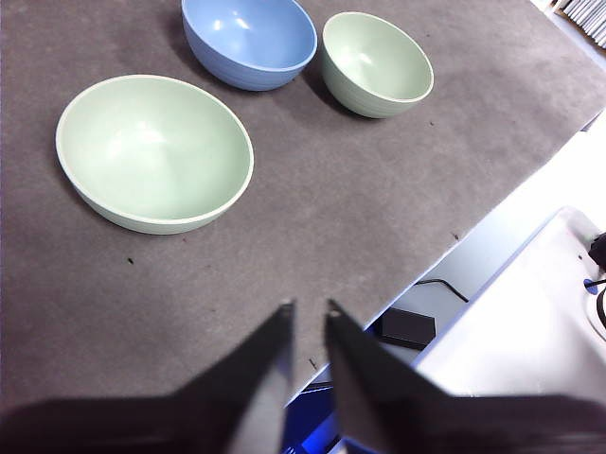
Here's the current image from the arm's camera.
Width-wise, the pale green bowl seen at (151, 150) comes in at 135 mm.
The pale green bowl seen at (151, 150) is at a depth of 369 mm.
Comparing the blue ribbed bowl seen at (247, 39) and the black box, the more distant object is the black box.
